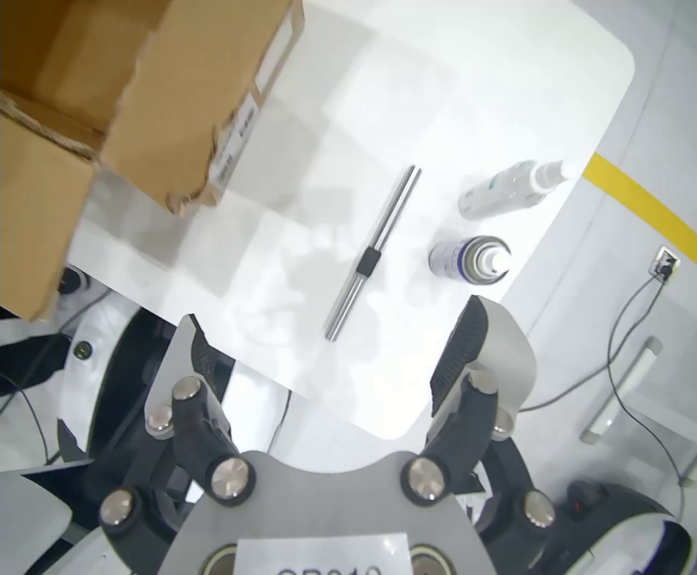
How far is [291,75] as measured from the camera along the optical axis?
30.0 cm

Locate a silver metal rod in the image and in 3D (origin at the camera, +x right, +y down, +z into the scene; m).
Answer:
(377, 245), at (0.043, -0.045, 0.315)

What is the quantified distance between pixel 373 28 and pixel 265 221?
0.863 feet

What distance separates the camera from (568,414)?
0.95 m

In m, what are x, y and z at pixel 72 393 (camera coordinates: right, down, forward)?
(-0.645, 0.262, 0.597)

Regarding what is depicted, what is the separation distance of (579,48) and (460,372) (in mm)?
458

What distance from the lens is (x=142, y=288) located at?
33.9 cm

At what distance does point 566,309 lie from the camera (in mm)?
903

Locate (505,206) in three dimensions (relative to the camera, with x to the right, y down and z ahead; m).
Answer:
(0.150, -0.071, 0.235)

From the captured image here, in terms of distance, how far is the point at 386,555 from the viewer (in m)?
0.04

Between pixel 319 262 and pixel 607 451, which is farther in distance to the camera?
pixel 607 451

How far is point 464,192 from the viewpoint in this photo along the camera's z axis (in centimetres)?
30.9

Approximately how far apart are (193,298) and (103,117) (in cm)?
25.1

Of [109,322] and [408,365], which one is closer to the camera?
[408,365]

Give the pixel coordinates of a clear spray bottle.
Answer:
(500, 190)

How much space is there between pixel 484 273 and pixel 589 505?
55.29 inches

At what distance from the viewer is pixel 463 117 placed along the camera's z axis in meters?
0.30

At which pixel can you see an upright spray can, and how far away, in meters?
[468,259], 0.231 meters

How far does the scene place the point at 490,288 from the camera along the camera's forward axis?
1.054 ft

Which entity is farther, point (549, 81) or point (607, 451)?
point (607, 451)
